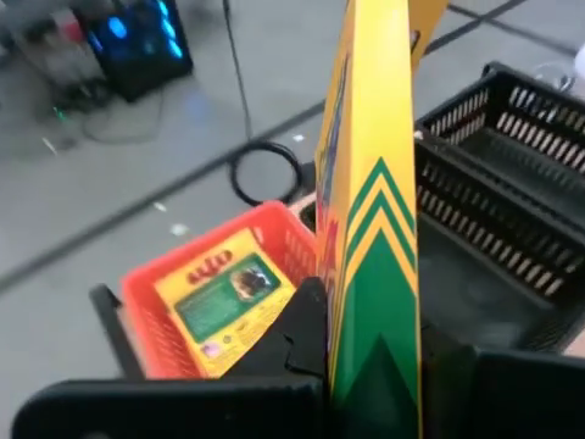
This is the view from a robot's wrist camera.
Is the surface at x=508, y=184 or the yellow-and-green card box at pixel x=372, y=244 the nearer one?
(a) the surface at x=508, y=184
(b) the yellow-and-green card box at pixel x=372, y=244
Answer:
b
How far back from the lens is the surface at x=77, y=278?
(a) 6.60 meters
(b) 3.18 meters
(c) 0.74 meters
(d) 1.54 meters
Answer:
d
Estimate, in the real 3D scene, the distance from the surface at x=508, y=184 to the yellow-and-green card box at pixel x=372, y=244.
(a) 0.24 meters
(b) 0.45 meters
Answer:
a
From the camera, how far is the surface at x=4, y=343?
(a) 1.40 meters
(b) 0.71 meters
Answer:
a
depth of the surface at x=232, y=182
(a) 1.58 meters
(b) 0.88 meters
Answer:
a
